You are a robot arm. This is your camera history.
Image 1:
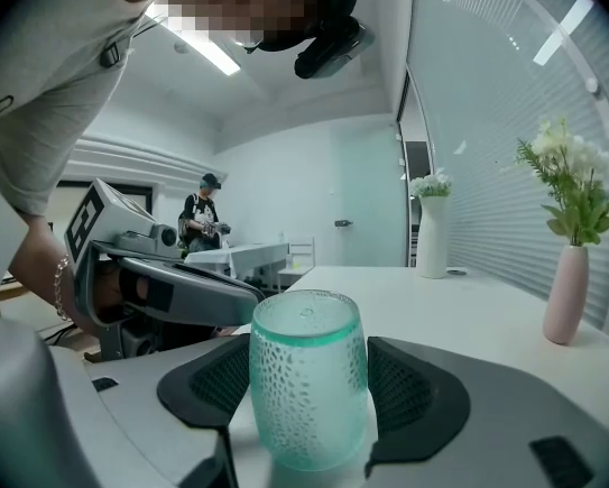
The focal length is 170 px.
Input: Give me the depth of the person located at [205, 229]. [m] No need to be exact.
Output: About 1.8 metres
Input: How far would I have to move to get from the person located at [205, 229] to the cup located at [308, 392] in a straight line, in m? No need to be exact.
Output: About 2.0 metres
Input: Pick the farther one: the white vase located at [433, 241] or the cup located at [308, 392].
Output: The white vase
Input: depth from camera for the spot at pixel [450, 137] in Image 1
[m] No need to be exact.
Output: About 0.7 metres
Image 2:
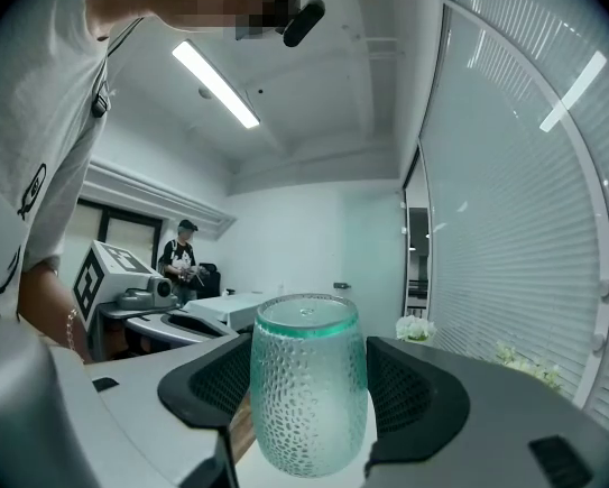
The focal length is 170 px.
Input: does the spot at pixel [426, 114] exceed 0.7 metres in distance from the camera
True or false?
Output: True
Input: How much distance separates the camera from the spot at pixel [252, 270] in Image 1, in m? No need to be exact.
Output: About 2.5 metres
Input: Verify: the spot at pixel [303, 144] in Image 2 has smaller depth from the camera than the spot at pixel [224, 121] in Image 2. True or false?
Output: False
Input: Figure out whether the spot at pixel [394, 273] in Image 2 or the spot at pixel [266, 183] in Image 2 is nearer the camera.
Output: The spot at pixel [394, 273] in Image 2
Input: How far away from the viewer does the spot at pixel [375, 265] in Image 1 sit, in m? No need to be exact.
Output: About 2.1 metres
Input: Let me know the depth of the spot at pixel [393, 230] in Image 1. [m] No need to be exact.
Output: About 2.0 metres
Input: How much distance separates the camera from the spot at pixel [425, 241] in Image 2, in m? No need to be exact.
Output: About 2.2 metres
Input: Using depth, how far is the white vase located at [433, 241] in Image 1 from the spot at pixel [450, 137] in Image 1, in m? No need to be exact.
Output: About 0.8 metres
